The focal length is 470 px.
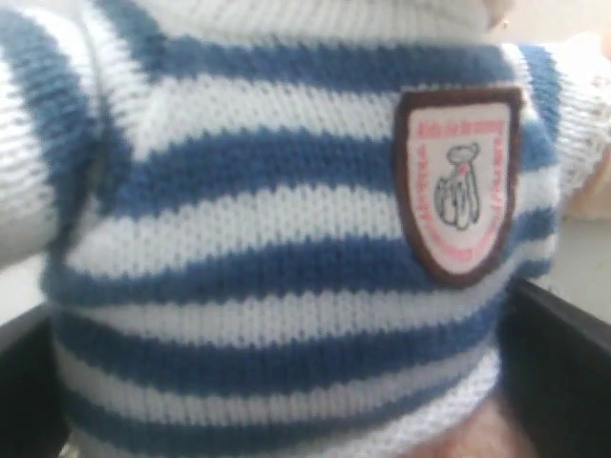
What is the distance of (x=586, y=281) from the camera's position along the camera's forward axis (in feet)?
0.462

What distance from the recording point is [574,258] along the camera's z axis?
144mm
